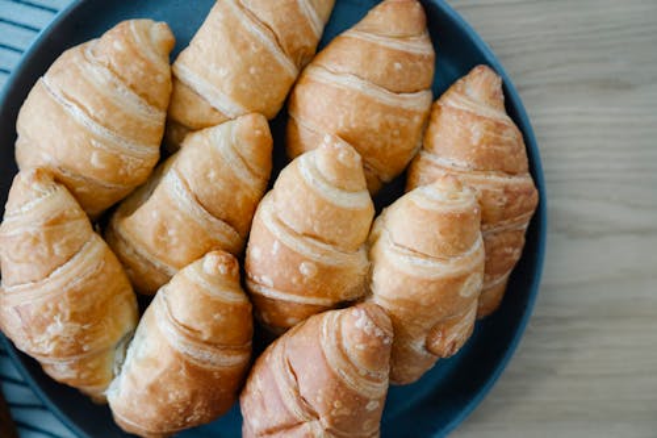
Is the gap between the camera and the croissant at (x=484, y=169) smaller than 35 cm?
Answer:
nope
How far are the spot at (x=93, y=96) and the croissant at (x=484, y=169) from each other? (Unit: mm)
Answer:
The segment joining the spot at (x=93, y=96) and the croissant at (x=484, y=169) has a length of 182 mm.
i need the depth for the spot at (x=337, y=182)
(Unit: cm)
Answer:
Along the camera's viewing axis, the spot at (x=337, y=182) is 45.5 cm out.
